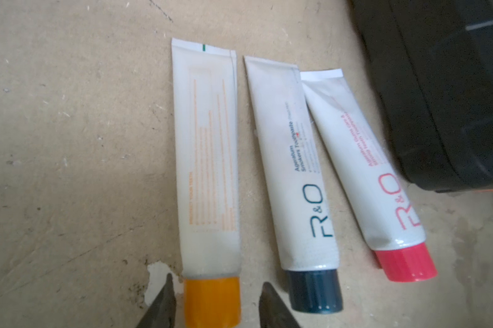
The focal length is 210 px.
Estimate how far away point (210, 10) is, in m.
0.17
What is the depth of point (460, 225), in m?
0.19
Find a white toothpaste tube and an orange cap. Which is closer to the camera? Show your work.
White toothpaste tube: pixel (393, 231), depth ≈ 13.2 cm
Orange cap: pixel (212, 296), depth ≈ 9.1 cm
Comparison: 9.1 < 13.2
Closer: orange cap
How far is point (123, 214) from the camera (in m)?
0.12
